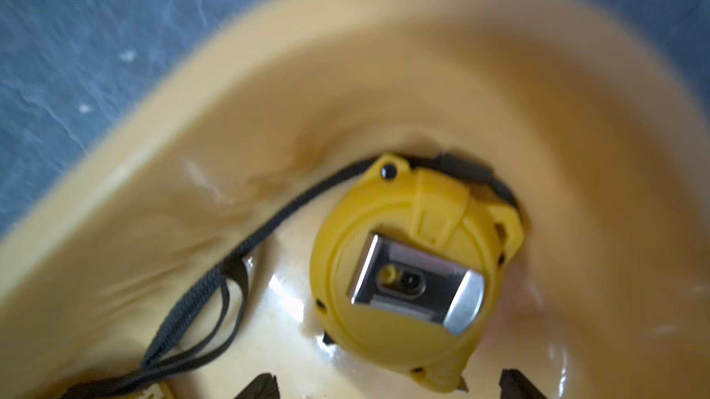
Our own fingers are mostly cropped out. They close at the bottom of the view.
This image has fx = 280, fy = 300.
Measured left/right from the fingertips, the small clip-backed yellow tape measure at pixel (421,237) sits 1cm to the right.
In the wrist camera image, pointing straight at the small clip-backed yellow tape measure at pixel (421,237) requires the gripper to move up.
